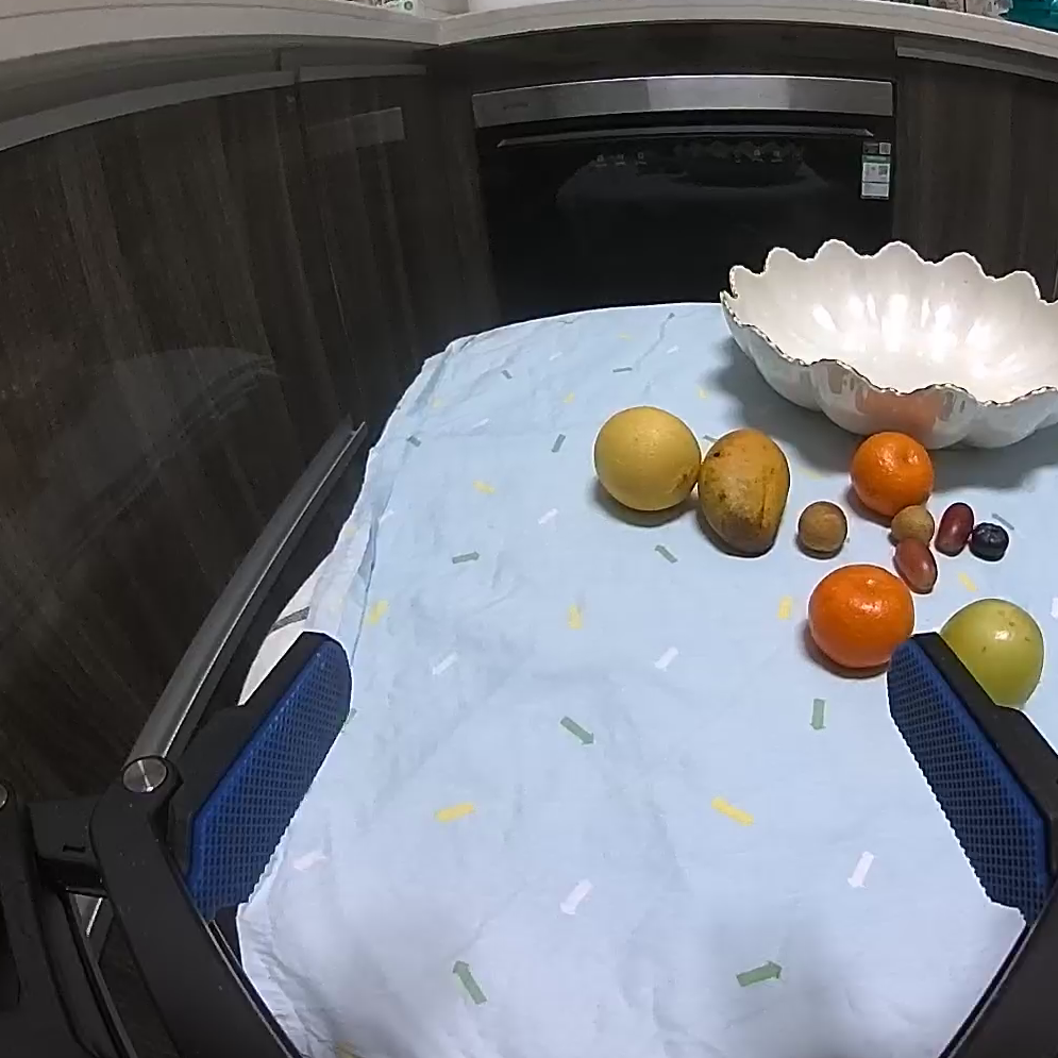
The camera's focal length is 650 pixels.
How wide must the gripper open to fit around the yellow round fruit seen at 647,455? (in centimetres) My estimate is 5.5 centimetres.
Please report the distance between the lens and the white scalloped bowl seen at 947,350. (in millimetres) The depth is 491 millimetres.
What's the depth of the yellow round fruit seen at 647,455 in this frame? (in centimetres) 32.6 centimetres from the camera.
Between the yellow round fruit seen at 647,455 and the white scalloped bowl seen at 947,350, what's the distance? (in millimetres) Around 320 millimetres.
